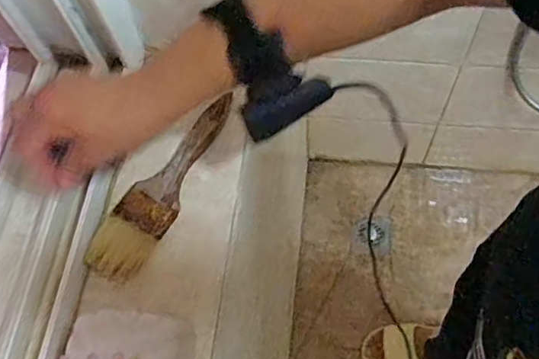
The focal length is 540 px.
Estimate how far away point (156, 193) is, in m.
0.434
